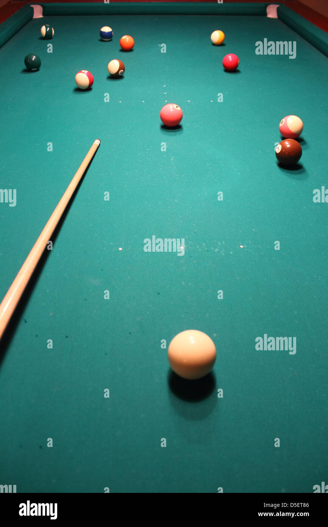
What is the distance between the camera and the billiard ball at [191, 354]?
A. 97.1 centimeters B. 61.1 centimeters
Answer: B
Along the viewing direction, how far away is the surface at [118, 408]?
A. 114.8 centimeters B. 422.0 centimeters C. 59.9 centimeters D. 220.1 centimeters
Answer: C
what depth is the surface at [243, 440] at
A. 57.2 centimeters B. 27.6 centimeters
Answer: A
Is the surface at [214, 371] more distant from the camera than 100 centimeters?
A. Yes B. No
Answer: B
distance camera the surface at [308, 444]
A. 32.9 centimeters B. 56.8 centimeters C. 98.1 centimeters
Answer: B
